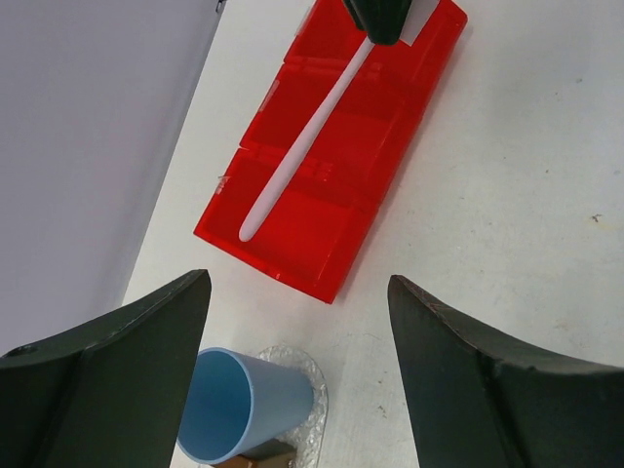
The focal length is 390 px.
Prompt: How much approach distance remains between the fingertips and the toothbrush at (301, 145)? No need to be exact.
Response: roughly 10 centimeters

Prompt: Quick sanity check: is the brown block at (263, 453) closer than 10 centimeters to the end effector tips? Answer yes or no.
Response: no

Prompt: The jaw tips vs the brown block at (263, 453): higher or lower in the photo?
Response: higher

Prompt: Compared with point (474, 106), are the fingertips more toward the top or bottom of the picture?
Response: bottom

